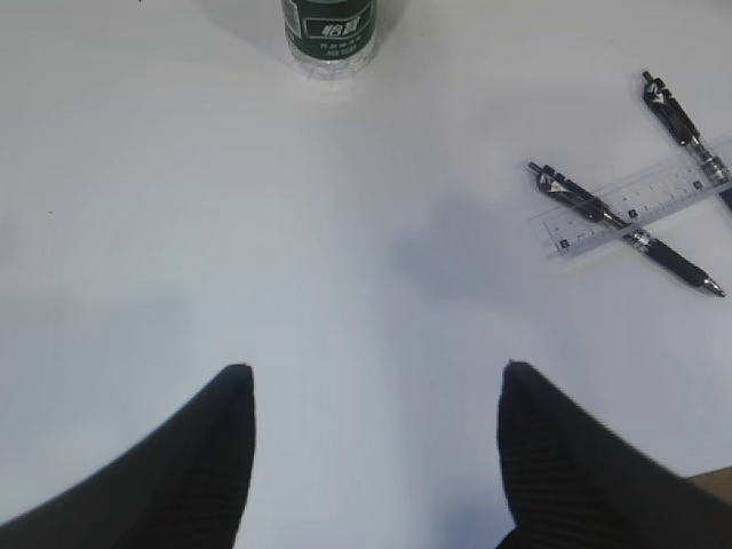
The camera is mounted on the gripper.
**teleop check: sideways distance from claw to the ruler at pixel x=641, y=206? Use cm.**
17.9 cm right.

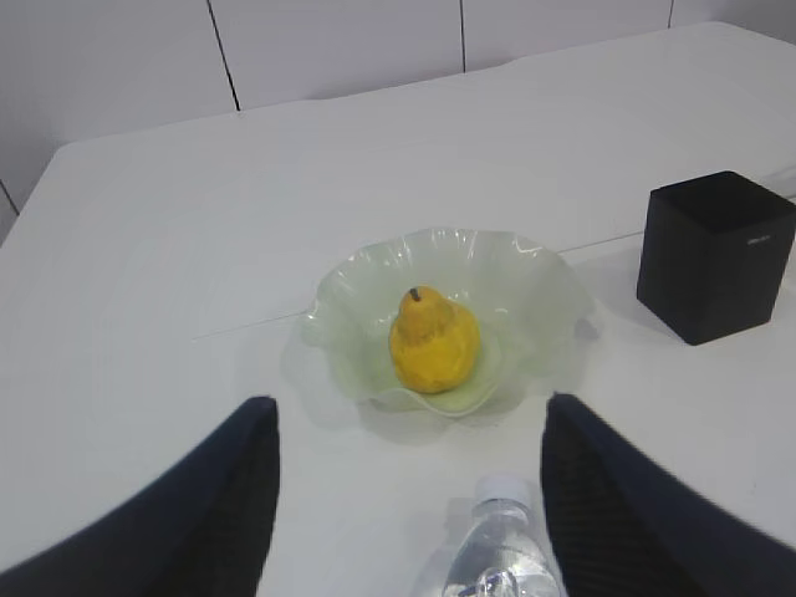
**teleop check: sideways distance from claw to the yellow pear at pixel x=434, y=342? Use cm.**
2.1 cm right.

